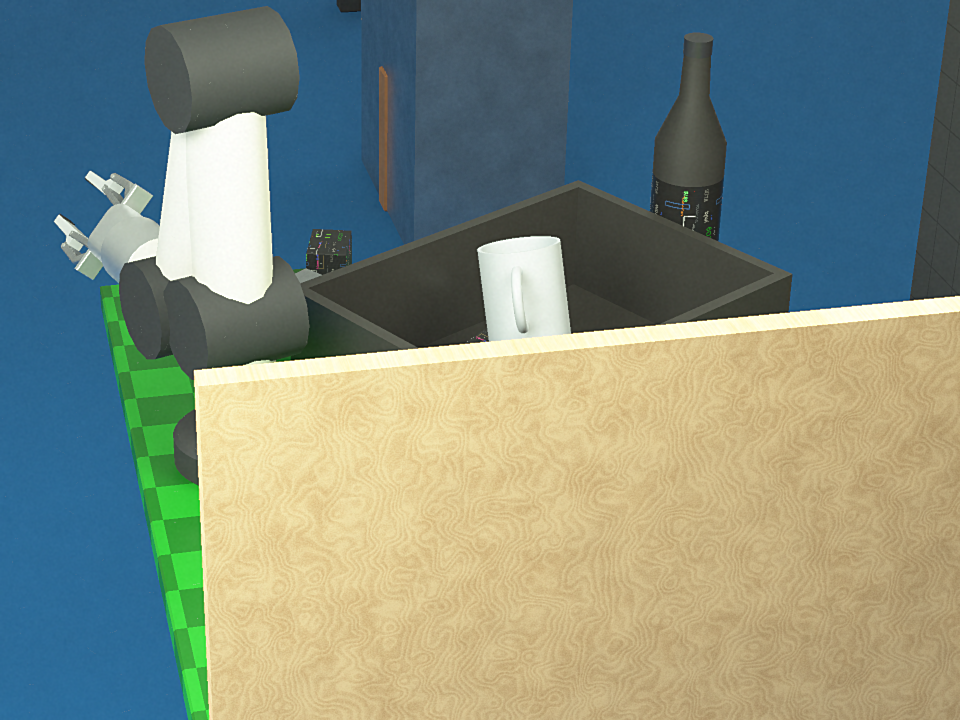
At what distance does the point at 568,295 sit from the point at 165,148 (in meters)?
2.48

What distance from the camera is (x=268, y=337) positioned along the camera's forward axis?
76.38 inches

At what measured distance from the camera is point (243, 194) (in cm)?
188.2

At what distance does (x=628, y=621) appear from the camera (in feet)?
4.80

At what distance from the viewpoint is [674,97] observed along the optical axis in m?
5.01

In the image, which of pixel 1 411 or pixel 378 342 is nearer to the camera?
pixel 378 342

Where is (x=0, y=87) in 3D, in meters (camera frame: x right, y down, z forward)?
(-1.102, -0.627, 4.959)

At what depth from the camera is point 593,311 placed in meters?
2.32

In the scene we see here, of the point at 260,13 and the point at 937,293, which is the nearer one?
the point at 260,13

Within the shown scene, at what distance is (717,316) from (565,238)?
302mm

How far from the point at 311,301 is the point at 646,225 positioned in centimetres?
39.5

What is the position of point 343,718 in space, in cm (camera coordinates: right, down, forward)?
(-9.1, 24.0, 144.2)

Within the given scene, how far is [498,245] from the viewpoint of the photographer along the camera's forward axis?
83.71 inches

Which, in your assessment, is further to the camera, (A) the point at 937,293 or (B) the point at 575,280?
(A) the point at 937,293

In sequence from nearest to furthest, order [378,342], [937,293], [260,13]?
1. [260,13]
2. [378,342]
3. [937,293]

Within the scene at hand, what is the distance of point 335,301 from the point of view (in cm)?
213.0

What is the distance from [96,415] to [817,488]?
2381mm

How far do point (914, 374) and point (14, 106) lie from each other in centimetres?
373.3

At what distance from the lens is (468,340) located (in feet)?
7.41

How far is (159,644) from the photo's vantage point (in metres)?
3.10

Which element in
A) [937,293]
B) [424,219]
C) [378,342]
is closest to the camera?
[378,342]

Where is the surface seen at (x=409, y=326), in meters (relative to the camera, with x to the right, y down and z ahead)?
(-0.073, -0.034, 2.219)

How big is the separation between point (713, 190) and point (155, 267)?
621 mm
